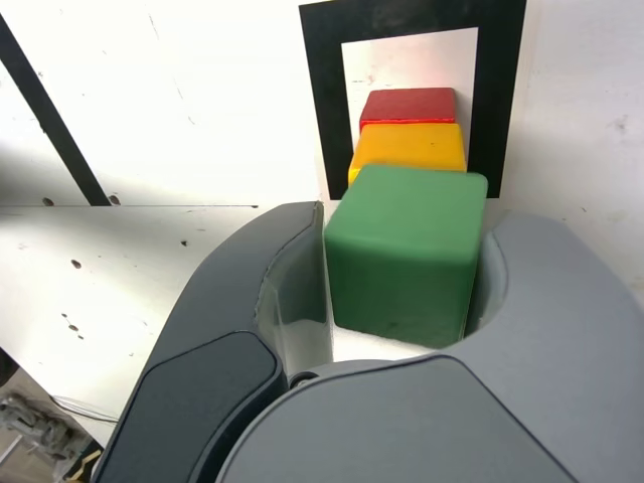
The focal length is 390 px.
Q1. What is the direct line distance between point [414, 303] and the green cube at [405, 252]?
A1. ~1.6 centimeters.

Q2. Quick sanity check: point [421, 58] more than 30 centimeters out from the camera? Write 1 for yes and 0 for no.
A2. 0

Q3. i need the depth for the green cube at [405, 252]
A3. ~9.6 centimeters.

